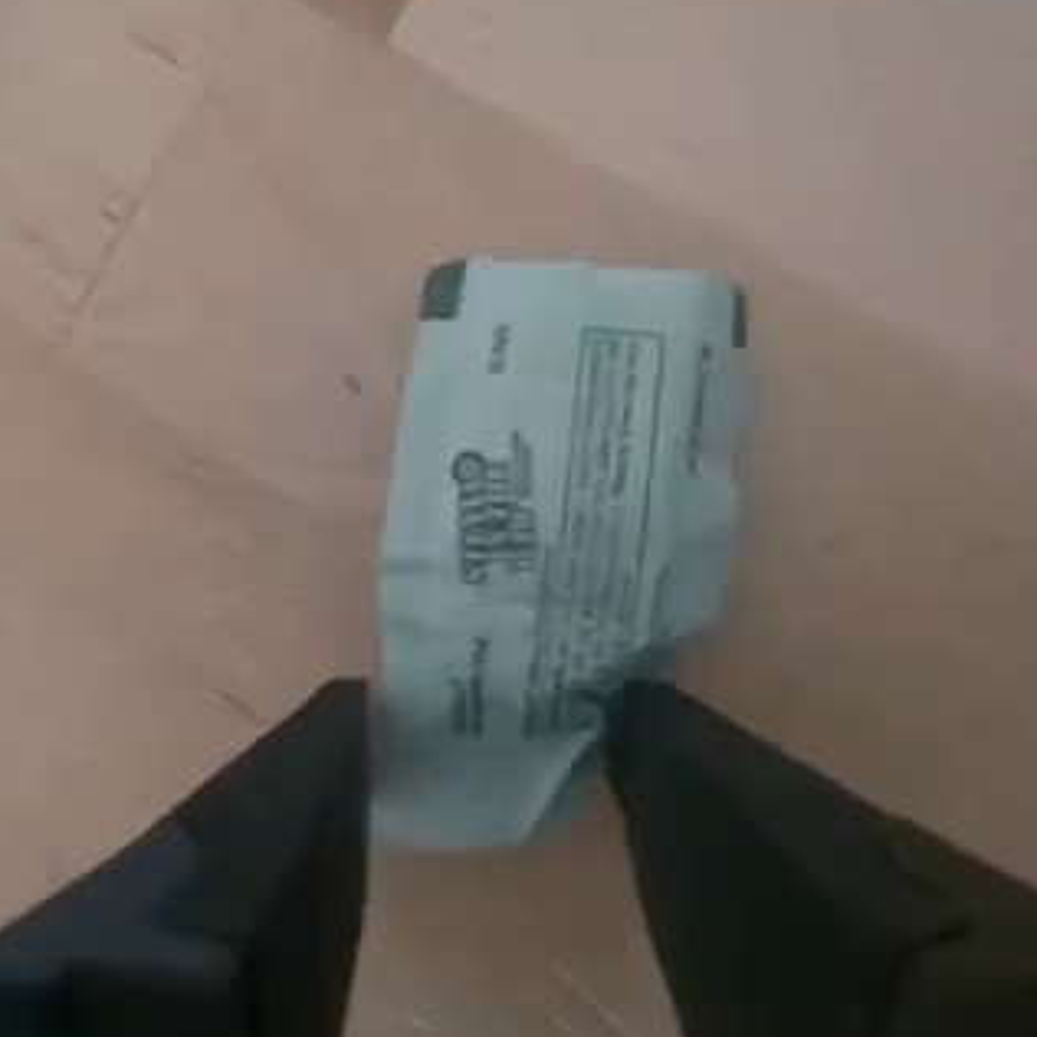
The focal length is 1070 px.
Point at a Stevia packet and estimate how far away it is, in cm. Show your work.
Position in the image: (562, 513)
Opposite edges: (520, 840), (594, 264)
Size in pixels = √((594 − 520)² + (840 − 264)²) = 581 px
Physical size ≈ 5.3 cm
Distance from the camera = focal length × physical size ÷ size in pixels = 1070 × 5.3 ÷ 581 = 9.8 cm
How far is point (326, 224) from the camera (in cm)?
11.4
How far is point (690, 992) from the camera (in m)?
0.090
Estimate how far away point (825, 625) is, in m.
0.104
